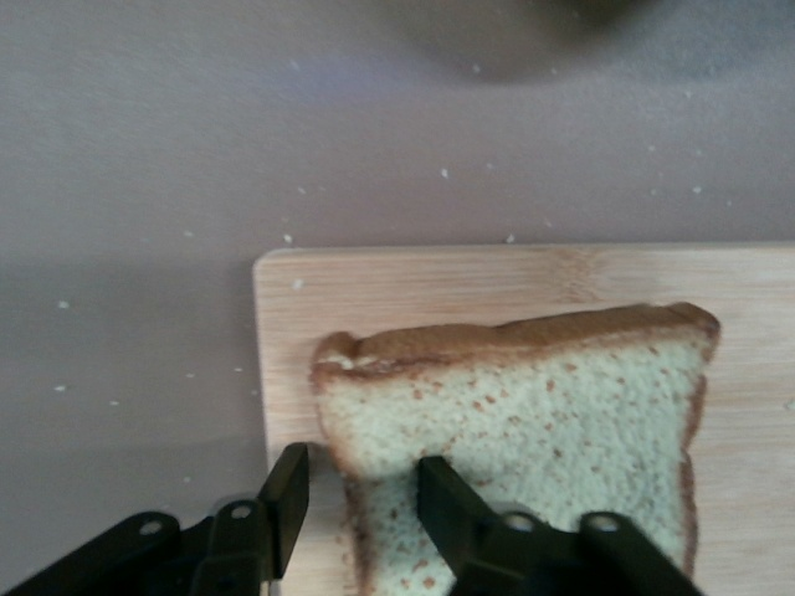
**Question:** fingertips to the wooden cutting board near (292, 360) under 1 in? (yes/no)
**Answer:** no

